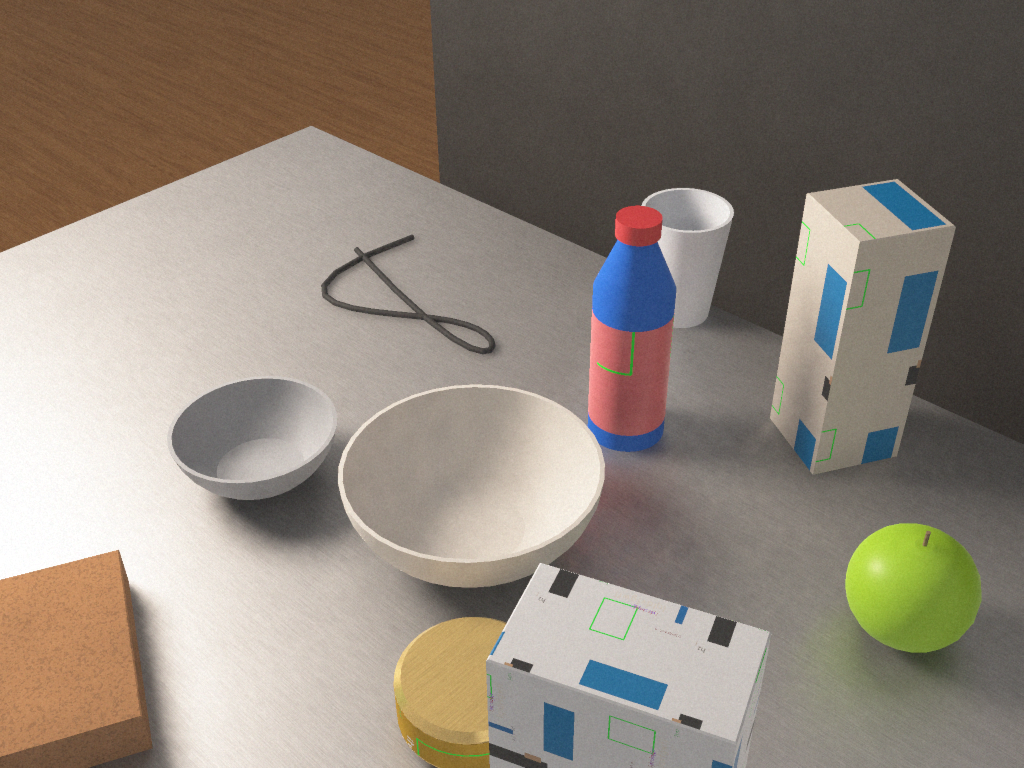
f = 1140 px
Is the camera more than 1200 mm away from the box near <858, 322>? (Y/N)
N
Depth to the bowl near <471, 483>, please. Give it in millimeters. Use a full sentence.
The camera is separated from the bowl near <471, 483> by 784 mm.
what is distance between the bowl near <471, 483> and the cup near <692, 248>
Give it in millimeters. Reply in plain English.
Straight-line distance, the bowl near <471, 483> to the cup near <692, 248>: 261 mm.
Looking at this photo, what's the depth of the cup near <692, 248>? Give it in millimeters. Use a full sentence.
The photo places the cup near <692, 248> at a depth of 884 mm.
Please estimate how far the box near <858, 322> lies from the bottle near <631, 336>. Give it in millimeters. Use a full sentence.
The segment joining the box near <858, 322> and the bottle near <631, 336> has a length of 144 mm.
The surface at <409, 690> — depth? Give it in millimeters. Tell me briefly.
The surface at <409, 690> sits 611 mm from the camera.
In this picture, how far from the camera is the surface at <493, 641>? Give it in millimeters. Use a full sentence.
The range from the camera to the surface at <493, 641> is 637 mm.
